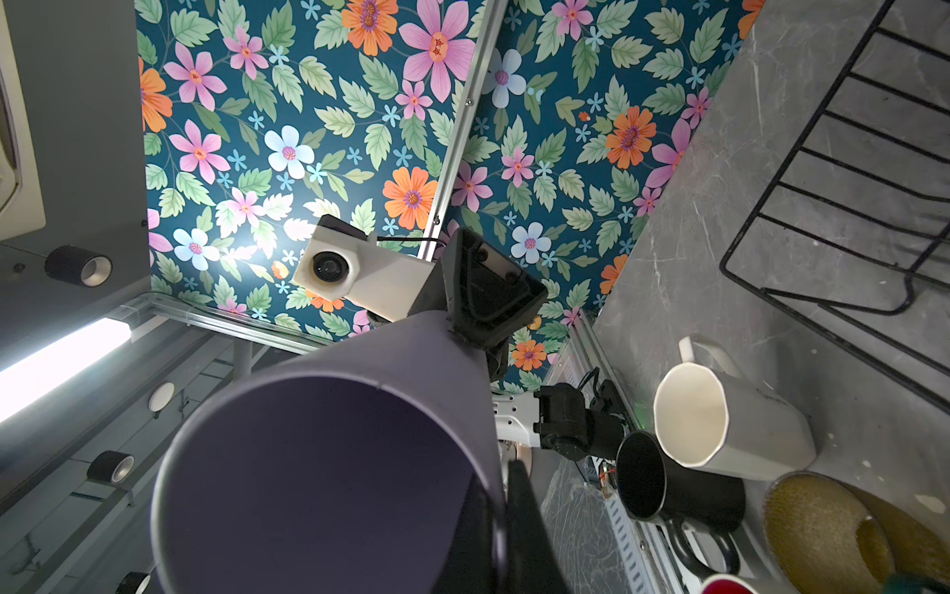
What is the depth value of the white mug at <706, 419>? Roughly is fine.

318 millimetres

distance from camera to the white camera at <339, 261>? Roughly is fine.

207 millimetres

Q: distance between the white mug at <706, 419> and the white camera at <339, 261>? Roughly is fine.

346 millimetres

